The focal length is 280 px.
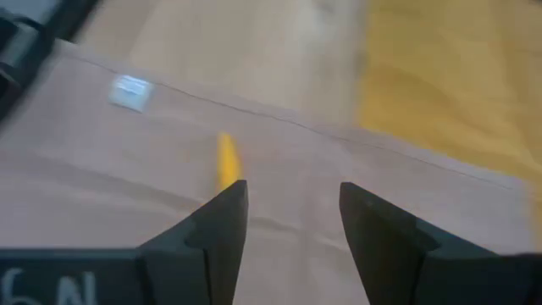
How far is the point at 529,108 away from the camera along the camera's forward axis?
0.333 meters

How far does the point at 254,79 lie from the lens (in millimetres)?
260

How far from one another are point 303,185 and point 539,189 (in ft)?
0.858

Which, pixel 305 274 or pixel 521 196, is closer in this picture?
pixel 305 274

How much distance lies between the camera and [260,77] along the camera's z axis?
26.2 centimetres

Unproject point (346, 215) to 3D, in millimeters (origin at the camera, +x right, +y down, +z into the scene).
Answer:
(27, 23, 97)

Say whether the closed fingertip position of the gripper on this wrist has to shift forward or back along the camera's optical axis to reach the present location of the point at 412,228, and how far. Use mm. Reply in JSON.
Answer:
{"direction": "back", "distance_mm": 42}

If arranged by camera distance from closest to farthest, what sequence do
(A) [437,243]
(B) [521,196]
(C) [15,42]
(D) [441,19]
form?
(A) [437,243]
(C) [15,42]
(B) [521,196]
(D) [441,19]

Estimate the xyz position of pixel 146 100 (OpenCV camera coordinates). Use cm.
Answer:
(-10.1, -4.2, 22.5)

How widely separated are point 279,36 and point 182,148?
0.518ft

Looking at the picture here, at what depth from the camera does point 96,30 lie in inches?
9.47

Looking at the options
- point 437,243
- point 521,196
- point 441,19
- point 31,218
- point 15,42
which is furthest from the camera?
point 441,19

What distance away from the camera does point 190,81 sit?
242mm

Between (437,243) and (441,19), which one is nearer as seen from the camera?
(437,243)

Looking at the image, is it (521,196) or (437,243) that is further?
(521,196)

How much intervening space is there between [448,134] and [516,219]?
0.101 m

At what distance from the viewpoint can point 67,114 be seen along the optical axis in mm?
206

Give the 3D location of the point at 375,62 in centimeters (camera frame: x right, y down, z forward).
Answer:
(11.7, -9.8, 30.3)

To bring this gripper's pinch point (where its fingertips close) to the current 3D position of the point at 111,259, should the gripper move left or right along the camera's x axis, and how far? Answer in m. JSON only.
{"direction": "left", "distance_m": 0.031}

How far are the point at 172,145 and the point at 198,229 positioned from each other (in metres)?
0.162

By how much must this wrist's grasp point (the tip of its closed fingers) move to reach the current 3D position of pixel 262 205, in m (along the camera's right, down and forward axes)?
(-0.016, 0.024, 0.106)

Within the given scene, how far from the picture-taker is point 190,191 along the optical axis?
20.7 centimetres

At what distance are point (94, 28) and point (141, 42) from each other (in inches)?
1.62

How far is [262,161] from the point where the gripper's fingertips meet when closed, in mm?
121

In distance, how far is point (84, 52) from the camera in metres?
0.227

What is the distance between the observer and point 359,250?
87 mm

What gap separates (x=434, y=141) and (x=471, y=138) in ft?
0.166
